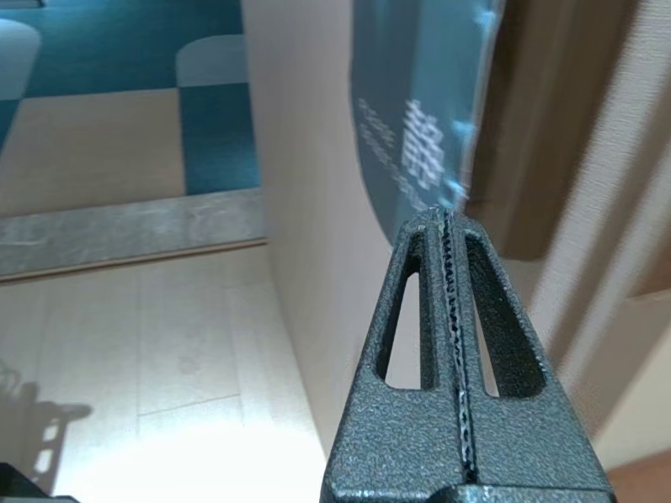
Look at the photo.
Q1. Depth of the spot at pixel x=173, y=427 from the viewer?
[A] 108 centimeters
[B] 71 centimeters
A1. A

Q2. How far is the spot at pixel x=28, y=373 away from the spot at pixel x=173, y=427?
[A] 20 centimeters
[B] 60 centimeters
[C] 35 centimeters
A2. C

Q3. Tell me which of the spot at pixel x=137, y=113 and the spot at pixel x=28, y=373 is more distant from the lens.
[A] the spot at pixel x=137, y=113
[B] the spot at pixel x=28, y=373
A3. A

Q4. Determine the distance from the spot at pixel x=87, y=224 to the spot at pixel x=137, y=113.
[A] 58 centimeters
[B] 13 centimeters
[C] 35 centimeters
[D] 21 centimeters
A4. A

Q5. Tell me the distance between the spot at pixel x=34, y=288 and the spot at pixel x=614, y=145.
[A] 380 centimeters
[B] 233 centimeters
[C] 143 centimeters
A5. C

